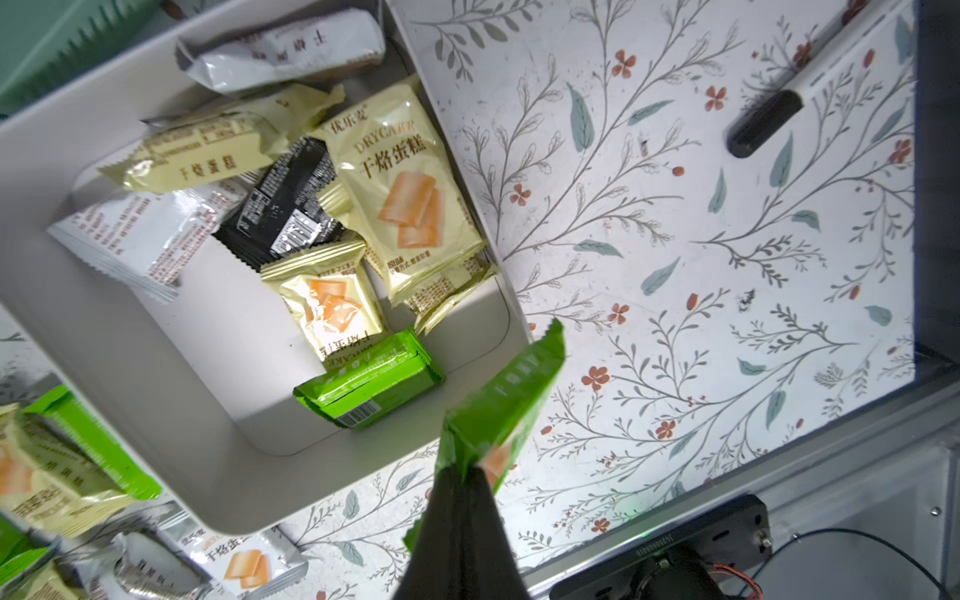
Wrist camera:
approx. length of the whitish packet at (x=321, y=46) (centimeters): 7.3
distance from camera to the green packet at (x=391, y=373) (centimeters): 19.2
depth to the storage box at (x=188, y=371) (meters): 0.197
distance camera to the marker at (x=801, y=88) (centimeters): 19.5
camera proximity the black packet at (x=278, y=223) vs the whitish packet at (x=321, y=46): whitish packet
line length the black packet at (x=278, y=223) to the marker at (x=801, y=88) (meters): 0.303
